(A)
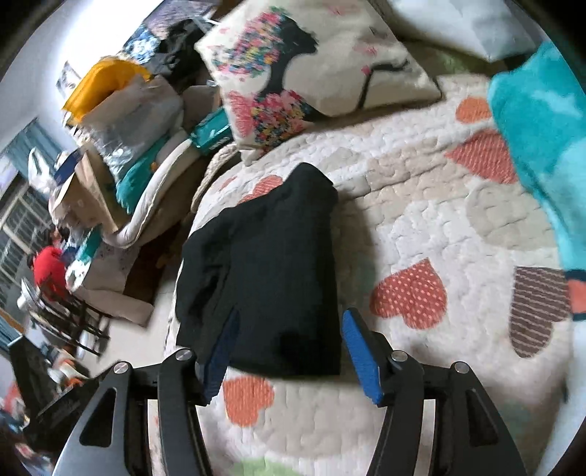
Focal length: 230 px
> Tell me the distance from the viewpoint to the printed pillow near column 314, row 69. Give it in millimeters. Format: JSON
{"estimate_mm": 247}
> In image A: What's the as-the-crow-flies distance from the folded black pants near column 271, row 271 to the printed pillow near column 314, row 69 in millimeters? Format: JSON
{"estimate_mm": 293}
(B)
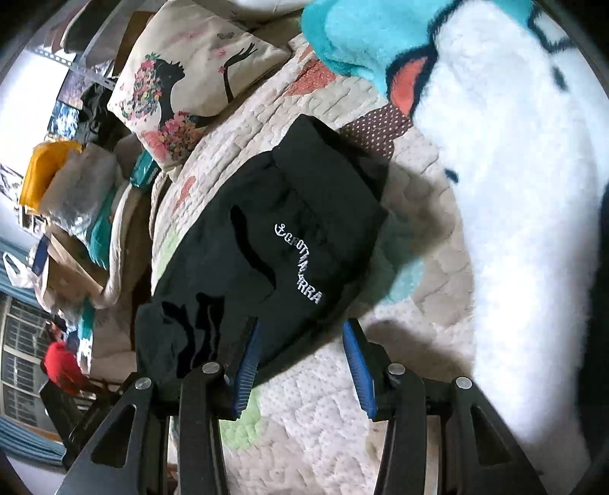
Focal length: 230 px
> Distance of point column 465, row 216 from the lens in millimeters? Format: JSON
{"estimate_mm": 106}
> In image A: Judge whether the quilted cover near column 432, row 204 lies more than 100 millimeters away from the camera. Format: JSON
{"estimate": true}
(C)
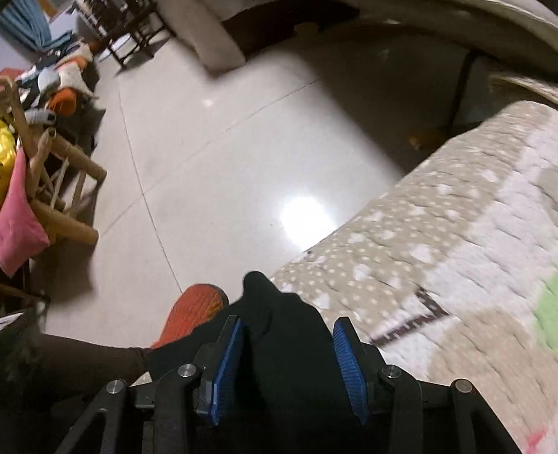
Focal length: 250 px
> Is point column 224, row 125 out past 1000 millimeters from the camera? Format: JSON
{"estimate": false}
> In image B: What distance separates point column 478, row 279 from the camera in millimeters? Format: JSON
{"estimate_mm": 94}
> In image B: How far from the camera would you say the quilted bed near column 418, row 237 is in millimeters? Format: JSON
{"estimate_mm": 125}
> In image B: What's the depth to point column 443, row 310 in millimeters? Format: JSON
{"estimate_mm": 105}
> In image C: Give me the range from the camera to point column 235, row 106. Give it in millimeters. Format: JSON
{"estimate_mm": 697}
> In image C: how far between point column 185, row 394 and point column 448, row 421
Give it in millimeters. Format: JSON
{"estimate_mm": 84}
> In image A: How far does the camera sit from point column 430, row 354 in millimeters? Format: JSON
{"estimate_mm": 126}
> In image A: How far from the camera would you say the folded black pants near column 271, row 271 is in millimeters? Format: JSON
{"estimate_mm": 174}
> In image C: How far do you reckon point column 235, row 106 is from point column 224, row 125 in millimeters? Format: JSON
{"estimate_mm": 79}
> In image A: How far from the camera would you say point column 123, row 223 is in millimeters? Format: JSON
{"estimate_mm": 649}
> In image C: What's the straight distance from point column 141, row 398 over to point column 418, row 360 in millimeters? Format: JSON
{"estimate_mm": 131}
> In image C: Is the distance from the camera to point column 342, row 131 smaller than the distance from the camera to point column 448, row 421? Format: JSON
{"estimate": false}
